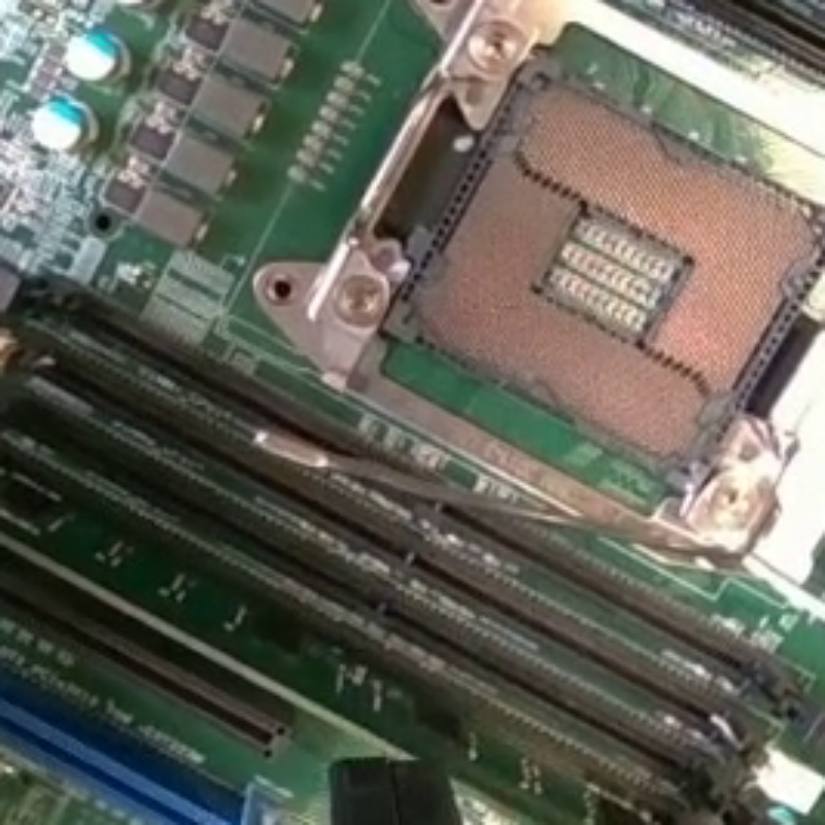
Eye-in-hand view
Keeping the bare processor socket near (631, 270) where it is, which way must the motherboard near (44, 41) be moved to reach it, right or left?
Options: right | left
right
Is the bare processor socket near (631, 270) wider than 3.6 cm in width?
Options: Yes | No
Yes
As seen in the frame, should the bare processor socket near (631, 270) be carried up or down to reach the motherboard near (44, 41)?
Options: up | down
up
